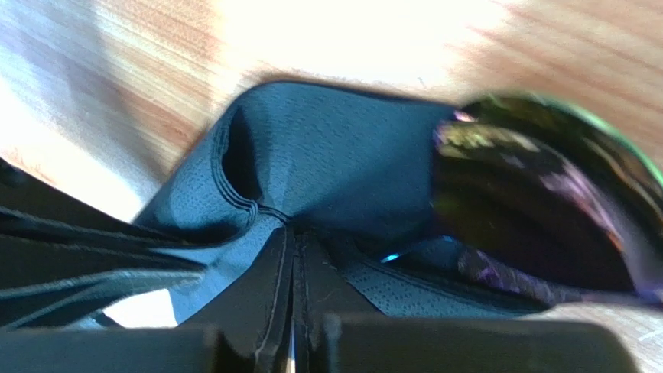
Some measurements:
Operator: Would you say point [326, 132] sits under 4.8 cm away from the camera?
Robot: no
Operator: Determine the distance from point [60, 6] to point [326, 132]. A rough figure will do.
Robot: 9 cm
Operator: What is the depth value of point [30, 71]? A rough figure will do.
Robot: 17 cm
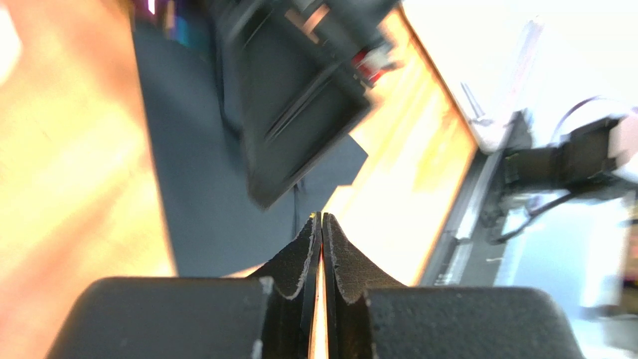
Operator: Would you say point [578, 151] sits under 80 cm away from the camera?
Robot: yes
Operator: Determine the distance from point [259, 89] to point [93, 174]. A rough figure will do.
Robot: 11 cm
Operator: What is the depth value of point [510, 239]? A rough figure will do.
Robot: 44 cm
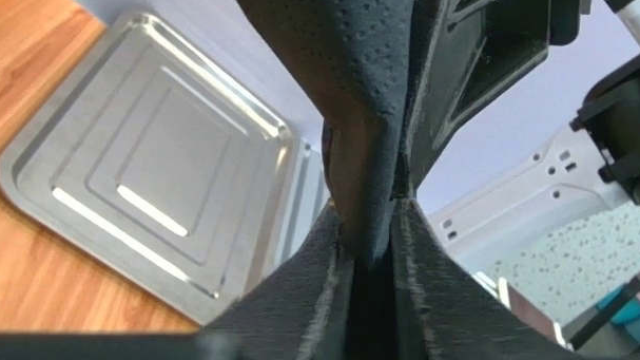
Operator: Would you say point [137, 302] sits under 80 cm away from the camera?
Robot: yes
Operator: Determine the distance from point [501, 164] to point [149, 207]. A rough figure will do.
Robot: 46 cm
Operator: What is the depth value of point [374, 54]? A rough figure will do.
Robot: 10 cm
